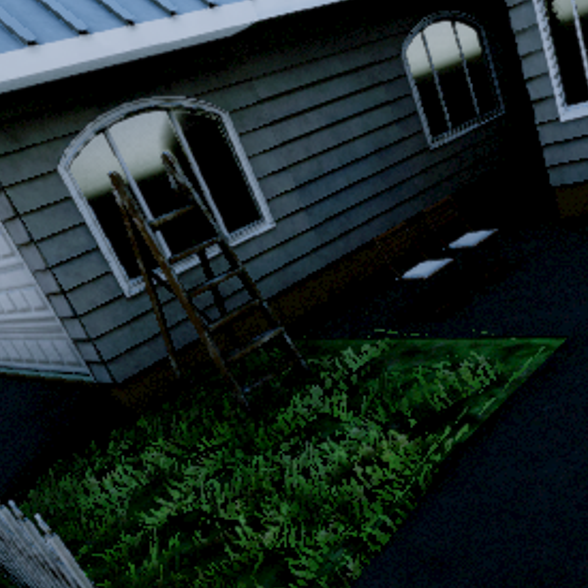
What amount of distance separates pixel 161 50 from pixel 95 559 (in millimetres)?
5025

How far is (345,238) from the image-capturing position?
29.9 feet

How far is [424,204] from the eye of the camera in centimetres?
1000

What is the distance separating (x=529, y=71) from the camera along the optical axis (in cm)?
789

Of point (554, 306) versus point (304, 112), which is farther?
point (304, 112)

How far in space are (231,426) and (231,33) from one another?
14.5ft

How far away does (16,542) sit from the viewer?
13.1 ft

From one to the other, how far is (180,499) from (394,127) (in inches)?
247

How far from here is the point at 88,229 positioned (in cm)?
726

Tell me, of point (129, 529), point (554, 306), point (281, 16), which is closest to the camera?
point (129, 529)

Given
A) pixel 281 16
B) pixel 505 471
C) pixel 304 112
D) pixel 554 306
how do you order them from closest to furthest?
pixel 505 471, pixel 554 306, pixel 281 16, pixel 304 112

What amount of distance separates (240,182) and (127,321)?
6.89 feet

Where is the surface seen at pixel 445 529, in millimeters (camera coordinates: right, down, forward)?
(827, 1292, 3522)

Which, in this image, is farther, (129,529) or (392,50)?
(392,50)

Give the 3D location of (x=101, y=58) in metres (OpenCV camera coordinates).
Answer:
(-1.62, -2.01, 6.99)

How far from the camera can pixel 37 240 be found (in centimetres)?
699

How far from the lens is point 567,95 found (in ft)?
25.2

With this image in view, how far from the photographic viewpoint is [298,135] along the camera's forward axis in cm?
876

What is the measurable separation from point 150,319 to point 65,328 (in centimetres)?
82

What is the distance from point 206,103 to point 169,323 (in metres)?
2.40

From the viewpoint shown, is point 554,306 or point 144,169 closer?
point 554,306

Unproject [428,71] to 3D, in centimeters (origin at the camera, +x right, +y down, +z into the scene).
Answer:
(201, -312, 1027)

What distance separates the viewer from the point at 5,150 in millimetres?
6899
